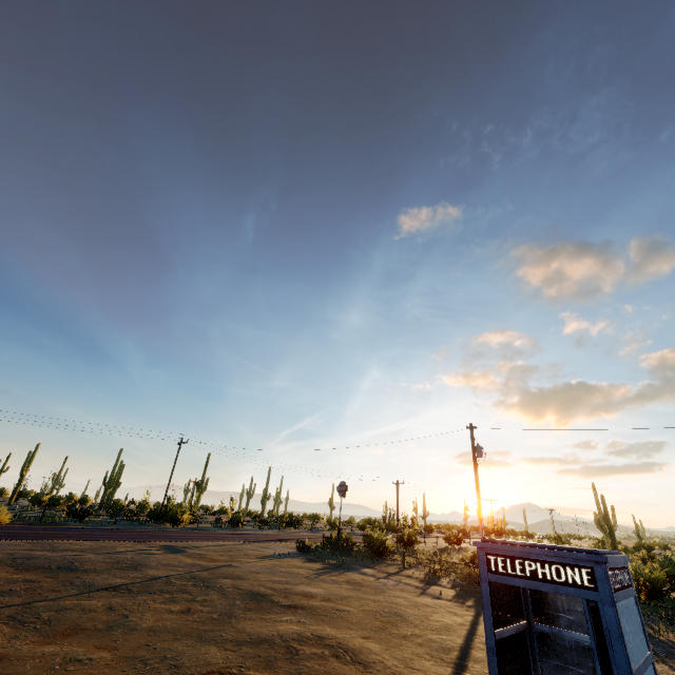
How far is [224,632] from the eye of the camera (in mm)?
8188

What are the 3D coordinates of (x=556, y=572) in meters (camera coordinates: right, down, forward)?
(1.76, 1.89, 2.71)

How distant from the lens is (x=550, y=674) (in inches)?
125

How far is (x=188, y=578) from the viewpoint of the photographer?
1286 centimetres

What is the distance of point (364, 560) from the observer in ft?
71.7

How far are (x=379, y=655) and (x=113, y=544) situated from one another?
1730cm

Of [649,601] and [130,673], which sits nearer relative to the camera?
[130,673]

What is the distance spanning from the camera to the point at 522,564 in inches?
113

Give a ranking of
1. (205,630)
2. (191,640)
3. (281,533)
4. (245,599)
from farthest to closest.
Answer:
(281,533) → (245,599) → (205,630) → (191,640)

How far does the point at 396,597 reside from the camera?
43.0 feet

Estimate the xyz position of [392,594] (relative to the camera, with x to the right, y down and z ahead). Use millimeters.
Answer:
(2216, 10279, 13508)

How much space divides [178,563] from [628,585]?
17450 millimetres

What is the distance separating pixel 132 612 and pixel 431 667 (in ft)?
25.2

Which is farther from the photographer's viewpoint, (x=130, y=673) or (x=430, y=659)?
(x=430, y=659)

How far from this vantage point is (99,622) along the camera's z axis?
8.22m

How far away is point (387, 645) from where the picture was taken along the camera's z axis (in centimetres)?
827

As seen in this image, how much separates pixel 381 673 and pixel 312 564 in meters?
12.8

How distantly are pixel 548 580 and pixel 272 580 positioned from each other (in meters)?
14.0

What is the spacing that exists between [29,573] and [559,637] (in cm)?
1645

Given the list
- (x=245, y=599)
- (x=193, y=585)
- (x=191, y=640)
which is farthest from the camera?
(x=193, y=585)

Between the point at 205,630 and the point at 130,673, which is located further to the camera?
the point at 205,630

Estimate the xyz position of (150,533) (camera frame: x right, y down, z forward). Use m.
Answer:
(-13.79, 14.41, 24.86)

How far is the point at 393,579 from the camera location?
16.6 meters
